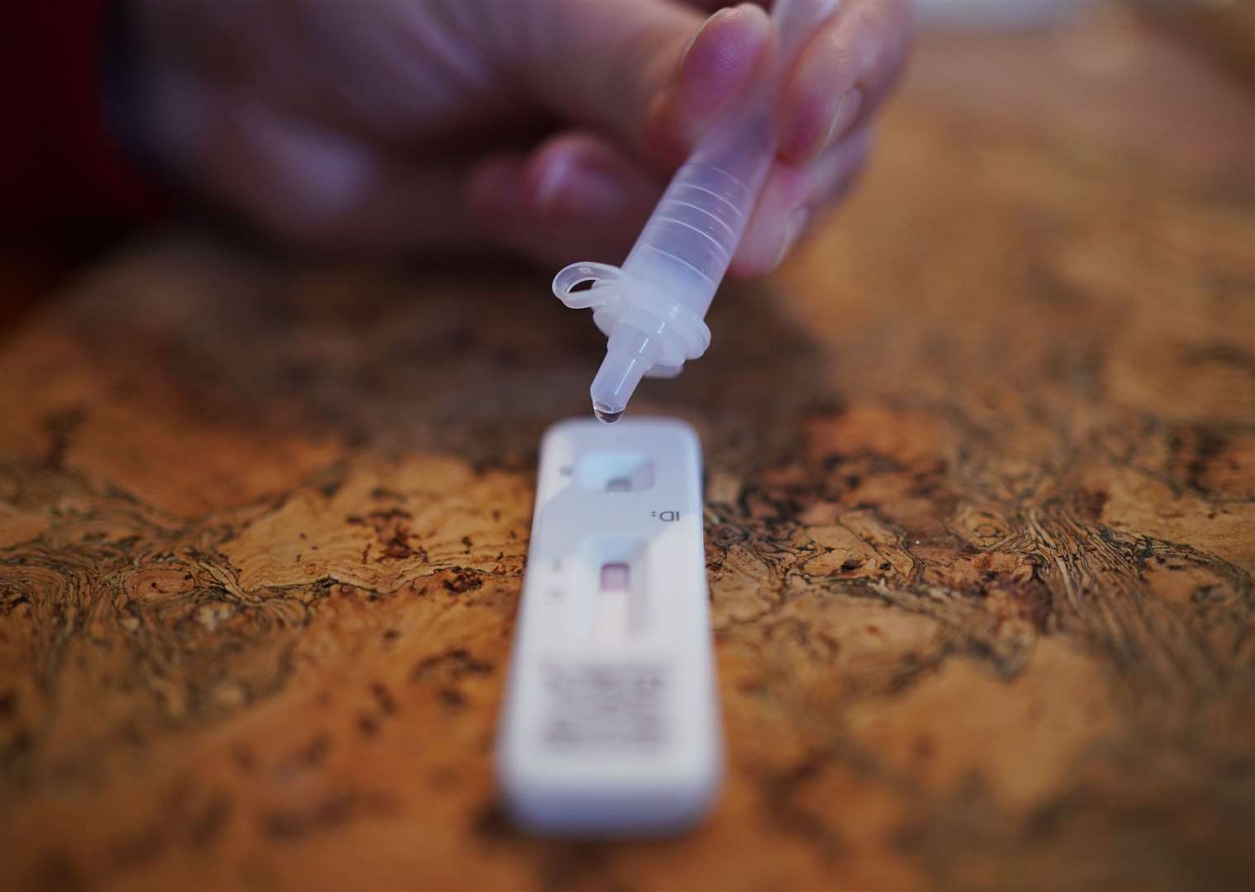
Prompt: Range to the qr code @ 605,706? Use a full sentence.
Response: The distance from the camera to the qr code @ 605,706 is 12.8 cm.

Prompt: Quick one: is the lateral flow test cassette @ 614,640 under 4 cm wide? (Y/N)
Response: Y

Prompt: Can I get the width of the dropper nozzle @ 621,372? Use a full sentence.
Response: Side to side, the width of the dropper nozzle @ 621,372 is about 0.5 cm.

